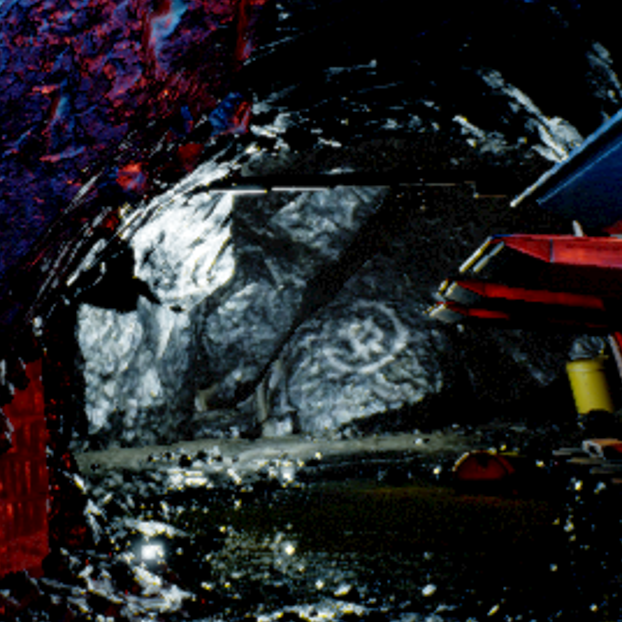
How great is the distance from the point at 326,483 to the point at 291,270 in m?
6.29

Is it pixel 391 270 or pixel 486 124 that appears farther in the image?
pixel 391 270

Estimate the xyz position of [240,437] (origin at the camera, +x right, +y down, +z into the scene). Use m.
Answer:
(-1.67, 2.65, 16.73)

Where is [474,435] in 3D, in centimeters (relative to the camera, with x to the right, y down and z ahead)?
(286, 219, 1564)

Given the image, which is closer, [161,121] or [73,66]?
[73,66]

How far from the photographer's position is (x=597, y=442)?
10.8 meters

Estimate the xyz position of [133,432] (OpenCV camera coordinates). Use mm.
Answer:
(-3597, 2382, 14889)

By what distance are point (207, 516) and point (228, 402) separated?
7.75 meters

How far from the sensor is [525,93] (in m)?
5.33

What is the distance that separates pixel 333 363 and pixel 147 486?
6987 mm

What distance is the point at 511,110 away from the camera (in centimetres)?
610

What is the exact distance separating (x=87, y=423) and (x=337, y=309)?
22.1 feet

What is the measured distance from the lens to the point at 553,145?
6.25m

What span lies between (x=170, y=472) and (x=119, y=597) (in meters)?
6.19

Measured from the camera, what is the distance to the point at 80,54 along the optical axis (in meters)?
2.08

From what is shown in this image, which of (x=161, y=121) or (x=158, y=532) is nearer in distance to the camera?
(x=161, y=121)

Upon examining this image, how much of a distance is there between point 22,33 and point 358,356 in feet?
51.4

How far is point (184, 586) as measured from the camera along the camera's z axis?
21.9 feet

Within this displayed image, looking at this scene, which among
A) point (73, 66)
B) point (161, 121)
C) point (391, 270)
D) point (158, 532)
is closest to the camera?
point (73, 66)

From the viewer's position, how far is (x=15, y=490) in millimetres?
5812

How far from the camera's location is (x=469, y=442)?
49.1ft

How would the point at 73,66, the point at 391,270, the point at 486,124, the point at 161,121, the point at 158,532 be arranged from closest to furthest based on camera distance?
the point at 73,66
the point at 161,121
the point at 486,124
the point at 158,532
the point at 391,270

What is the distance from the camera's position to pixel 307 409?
56.2 ft
